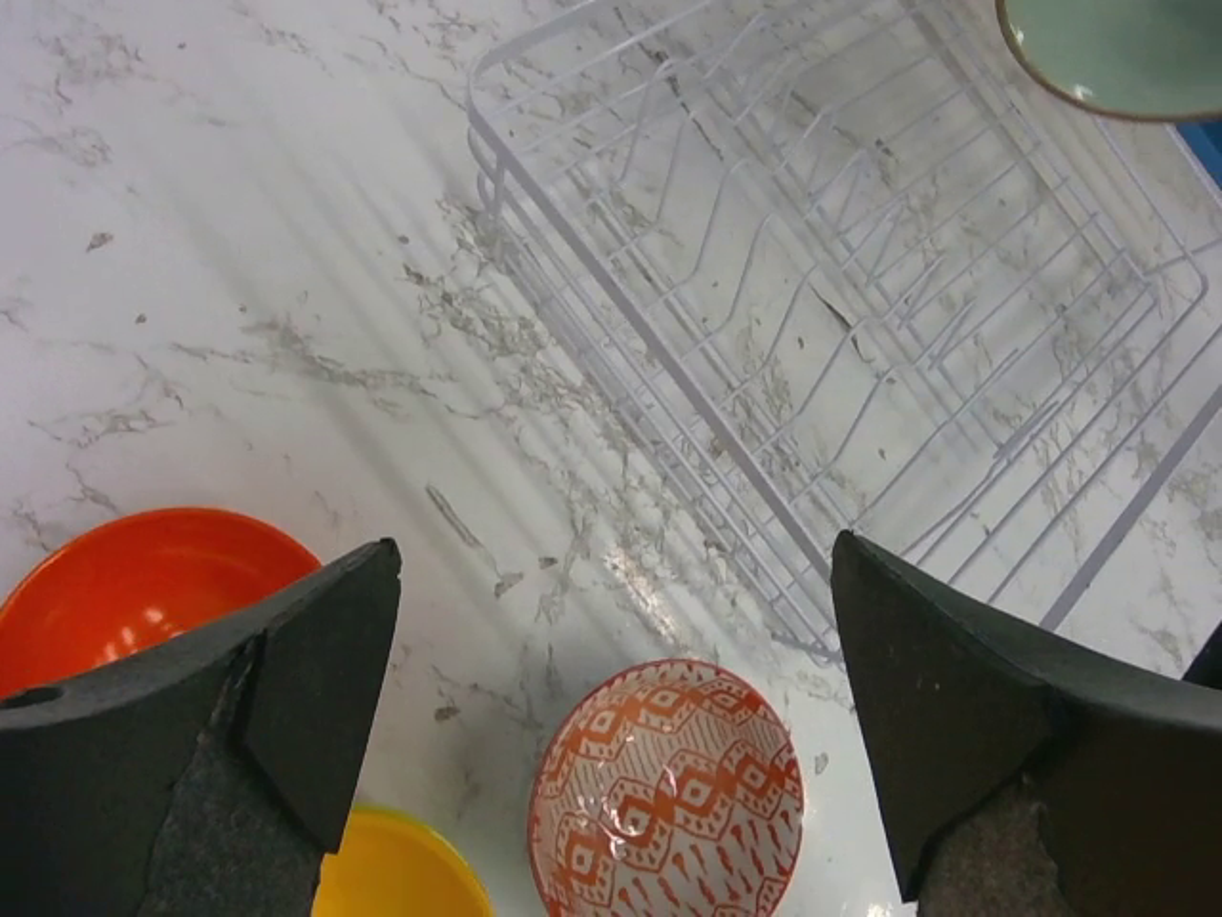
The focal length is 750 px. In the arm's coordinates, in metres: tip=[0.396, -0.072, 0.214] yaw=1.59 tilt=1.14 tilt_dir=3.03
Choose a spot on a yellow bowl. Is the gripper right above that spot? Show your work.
Yellow bowl: at (396, 868)
Where the gripper would land: (490, 603)
Error right in the image ~ -0.035 m
Error up in the image ~ -0.094 m
Image right, in the arm's axes = (cos(yaw), sin(yaw)) = (cos(1.59), sin(1.59)) = (-0.019, 1.000)
Image up, in the arm's axes = (-sin(yaw), cos(yaw)) = (-1.000, -0.019)
Move = error right * image right + error up * image up = -0.035 * (-0.019, 1.000) + (-0.094) * (-1.000, -0.019) = (0.095, -0.033) m
New position = tip + move = (0.396, -0.072) + (0.095, -0.033) = (0.491, -0.105) m
Distance to move = sqrt(0.095**2 + (-0.033)**2) = 0.101 m
Lined up (within 0.02 m)? 0.101 >= 0.02, so no
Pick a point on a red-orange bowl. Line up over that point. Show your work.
Red-orange bowl: at (146, 577)
Where the gripper would land: (490, 603)
Error right in the image ~ -0.128 m
Error up in the image ~ 0.004 m
Image right, in the arm's axes = (cos(yaw), sin(yaw)) = (cos(1.59), sin(1.59)) = (-0.019, 1.000)
Image up, in the arm's axes = (-sin(yaw), cos(yaw)) = (-1.000, -0.019)
Move = error right * image right + error up * image up = -0.128 * (-0.019, 1.000) + 0.004 * (-1.000, -0.019) = (-0.002, -0.128) m
New position = tip + move = (0.396, -0.072) + (-0.002, -0.128) = (0.394, -0.200) m
Distance to move = sqrt((-0.002)**2 + (-0.128)**2) = 0.128 m
Lined up to begin with (within 0.02 m)? 0.128 >= 0.02, so no
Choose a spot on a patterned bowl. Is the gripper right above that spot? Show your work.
Patterned bowl: at (669, 784)
Where the gripper would land: (490, 603)
Error right in the image ~ 0.083 m
Error up in the image ~ -0.081 m
Image right, in the arm's axes = (cos(yaw), sin(yaw)) = (cos(1.59), sin(1.59)) = (-0.019, 1.000)
Image up, in the arm's axes = (-sin(yaw), cos(yaw)) = (-1.000, -0.019)
Move = error right * image right + error up * image up = 0.083 * (-0.019, 1.000) + (-0.081) * (-1.000, -0.019) = (0.079, 0.085) m
New position = tip + move = (0.396, -0.072) + (0.079, 0.085) = (0.475, 0.013) m
Distance to move = sqrt(0.079**2 + 0.085**2) = 0.116 m
Lined up (within 0.02 m)? 0.116 >= 0.02, so no
